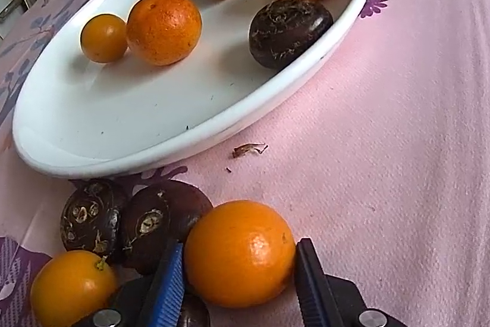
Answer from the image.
**Question:** How is the chestnut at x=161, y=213 positioned relative to the camera? Give its x, y, z in inches, where the axes are x right, y down, z forward.
**Answer:** (-1.2, 0.8, 5.5)

